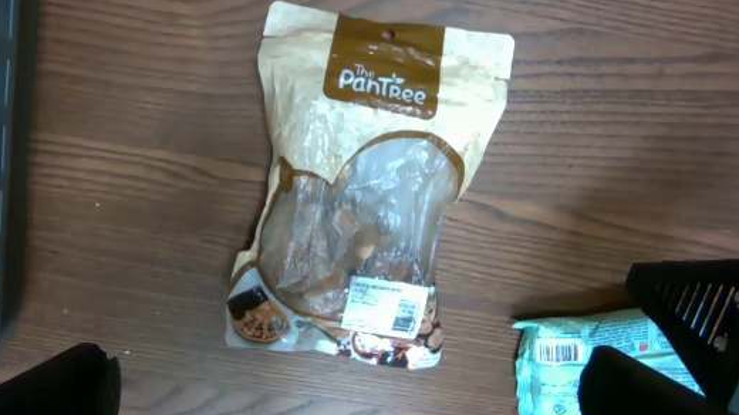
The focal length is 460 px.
### Would the gripper have to move left or right to meet the white sticker near <384, 307>?
right

### left or right of the jaws: the brown snack bag near <384, 91>
right

### Tell me if the white barcode label near <554, 350> is further right than the fingers. Reply YES or NO.
YES

### Given the gripper's current pointing direction, how far ahead of the fingertips is the brown snack bag near <384, 91>?
approximately 21 centimetres

